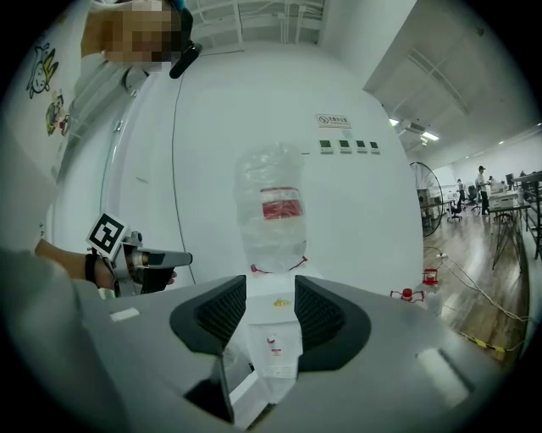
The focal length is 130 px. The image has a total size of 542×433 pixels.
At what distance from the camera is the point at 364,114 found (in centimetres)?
72.3

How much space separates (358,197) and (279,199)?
0.558 metres

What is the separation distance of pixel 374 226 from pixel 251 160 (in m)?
0.775

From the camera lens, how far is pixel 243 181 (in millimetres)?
425

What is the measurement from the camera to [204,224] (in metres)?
0.633

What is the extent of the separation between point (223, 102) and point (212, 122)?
0.200 metres

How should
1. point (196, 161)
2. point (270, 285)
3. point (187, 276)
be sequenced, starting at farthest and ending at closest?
point (196, 161)
point (187, 276)
point (270, 285)

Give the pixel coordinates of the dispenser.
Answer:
[275, 338]

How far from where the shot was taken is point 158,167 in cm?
65.4

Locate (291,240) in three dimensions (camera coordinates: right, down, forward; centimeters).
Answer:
(7.1, 8.5, 40.8)

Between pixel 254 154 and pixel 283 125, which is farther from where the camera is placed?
pixel 283 125

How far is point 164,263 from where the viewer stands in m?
0.171

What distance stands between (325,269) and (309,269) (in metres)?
0.228

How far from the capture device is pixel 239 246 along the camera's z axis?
627 mm

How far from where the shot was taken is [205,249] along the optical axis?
0.621m

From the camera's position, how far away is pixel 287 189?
0.412 metres

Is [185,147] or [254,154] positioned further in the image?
[185,147]

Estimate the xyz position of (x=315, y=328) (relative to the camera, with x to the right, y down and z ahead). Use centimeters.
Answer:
(3.2, 8.0, 6.9)
